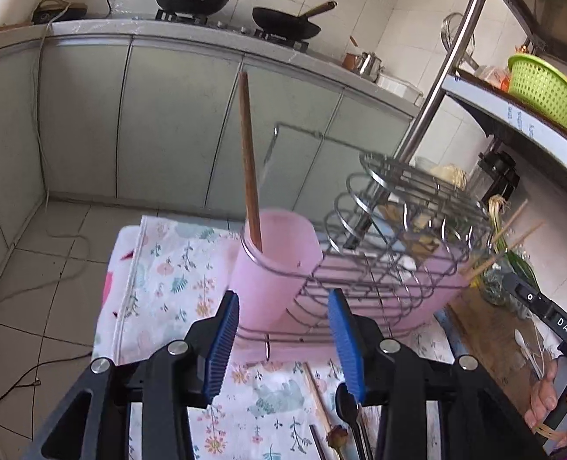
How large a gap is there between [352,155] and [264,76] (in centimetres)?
51.6

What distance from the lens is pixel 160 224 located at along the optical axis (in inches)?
13.46

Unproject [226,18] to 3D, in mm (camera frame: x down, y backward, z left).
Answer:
(-1075, -1028, 294)

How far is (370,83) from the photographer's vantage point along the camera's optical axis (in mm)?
894

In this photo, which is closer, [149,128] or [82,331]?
[82,331]

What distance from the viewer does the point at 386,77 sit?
3.467 ft

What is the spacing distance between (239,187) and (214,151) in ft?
0.66

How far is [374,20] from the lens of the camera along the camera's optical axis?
1140 millimetres

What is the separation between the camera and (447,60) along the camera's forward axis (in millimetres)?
446

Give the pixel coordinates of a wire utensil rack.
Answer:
[401,234]

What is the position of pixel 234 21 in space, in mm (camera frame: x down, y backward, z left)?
(-1065, -1053, 253)

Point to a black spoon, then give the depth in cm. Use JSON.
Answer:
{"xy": [349, 408], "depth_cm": 25.2}

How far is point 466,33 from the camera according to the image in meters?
0.39

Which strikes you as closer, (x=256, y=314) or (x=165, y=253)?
(x=256, y=314)

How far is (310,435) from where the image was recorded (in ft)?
0.75

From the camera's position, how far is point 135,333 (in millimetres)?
236

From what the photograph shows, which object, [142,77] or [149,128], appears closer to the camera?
[142,77]

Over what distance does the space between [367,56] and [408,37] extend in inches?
11.78

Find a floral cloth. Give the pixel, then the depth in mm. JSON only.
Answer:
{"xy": [165, 282], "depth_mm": 308}

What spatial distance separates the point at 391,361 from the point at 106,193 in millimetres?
1195
